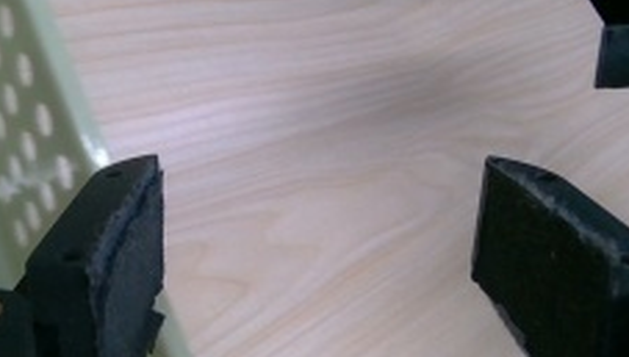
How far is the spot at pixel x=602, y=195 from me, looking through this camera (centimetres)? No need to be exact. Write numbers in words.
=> Forty-three centimetres.
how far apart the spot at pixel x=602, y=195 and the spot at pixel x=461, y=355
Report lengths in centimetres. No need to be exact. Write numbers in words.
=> Twenty centimetres.
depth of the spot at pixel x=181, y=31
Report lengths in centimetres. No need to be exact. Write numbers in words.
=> Twenty-seven centimetres.
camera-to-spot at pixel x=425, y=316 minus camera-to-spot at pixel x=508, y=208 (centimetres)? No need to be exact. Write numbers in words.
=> Twenty centimetres.
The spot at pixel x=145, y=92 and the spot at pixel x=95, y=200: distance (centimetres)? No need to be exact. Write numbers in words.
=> Eighteen centimetres.
